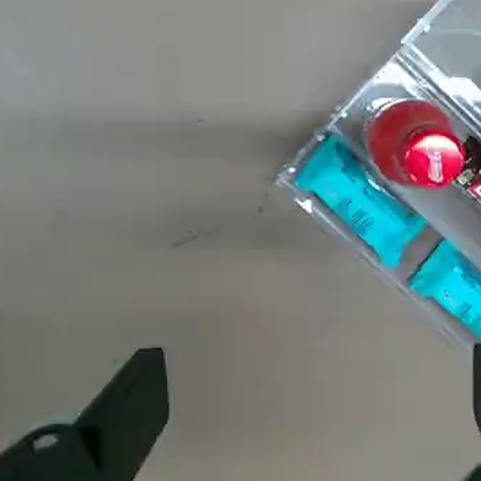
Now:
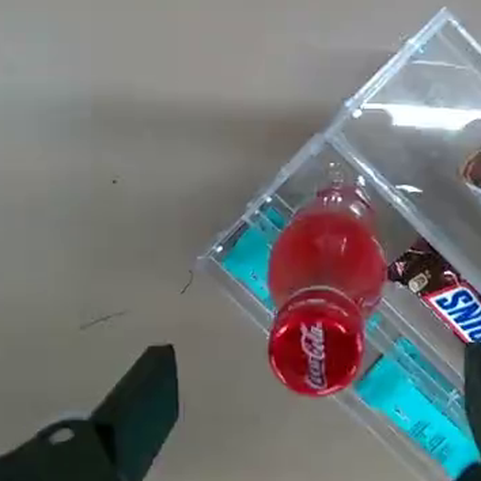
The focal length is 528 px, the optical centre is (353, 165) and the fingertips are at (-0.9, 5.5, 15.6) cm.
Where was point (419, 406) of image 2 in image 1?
[464, 291]
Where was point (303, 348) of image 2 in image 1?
[427, 154]
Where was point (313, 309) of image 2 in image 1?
[430, 131]
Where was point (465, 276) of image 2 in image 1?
out of view
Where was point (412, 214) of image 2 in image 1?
[465, 112]
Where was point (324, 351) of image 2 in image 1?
[440, 155]
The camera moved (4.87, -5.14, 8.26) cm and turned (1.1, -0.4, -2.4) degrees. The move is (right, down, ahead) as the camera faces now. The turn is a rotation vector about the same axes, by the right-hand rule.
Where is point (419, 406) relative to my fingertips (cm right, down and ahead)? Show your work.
In image 1: (464, 291)
Lens distortion: small
Without the rotation = (464, 291) rotated by (-1.1, 0.4, 2.4) degrees = (463, 307)
Parallax in y = 307 − 406 = -99 px
Pixels from centre = 307 − 165 = 142 px
Depth = (focal length × move down − pixels from centre × move ahead) / parallax = (528 × (-5.14) − 142 × 8.26) / (-99) = (-2713.92 − 1172.92) / (-99) = -3886.84 / (-99) = 39.3 cm
Right of the camera ≈ 4.9 cm
Down from the camera ≈ 18.1 cm
Offset = (right, down, depth) − fingertips = (4.9, 18.1, 39.3) − (-0.9, 5.5, 15.6) = (5.8, 12.6, 23.7) cm
If I closed now, would that point be between the fingertips? no
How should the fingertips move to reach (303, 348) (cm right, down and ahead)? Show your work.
In image 1: (427, 154)
Lens distortion: small
Without the rotation = (427, 154) rotated by (-1.1, 0.4, 2.4) degrees = (431, 167)
Parallax in y = 167 − 348 = -181 px
Pixels from centre = 167 − 165 = 2 px
Depth = (focal length × move down − pixels from centre × move ahead) / parallax = (528 × (-5.14) − 2 × 8.26) / (-181) = (-2713.92 − 16.52) / (-181) = -2730.44 / (-181) = 15.1 cm
Right of the camera = (x − centre x) × depth / focal length = (303 − 353) × 15.1 / 528 = -1.4 cm
Down from the camera = (y − centre y) × depth / focal length = (348 − 165) × 15.1 / 528 = 5.2 cm
Offset = (right, down, depth) − fingertips = (-1.4, 5.2, 15.1) − (-0.9, 5.5, 15.6) = (-0.5, -0.3, -0.5) cm
If I closed now, would that point be between the fingertips? yes
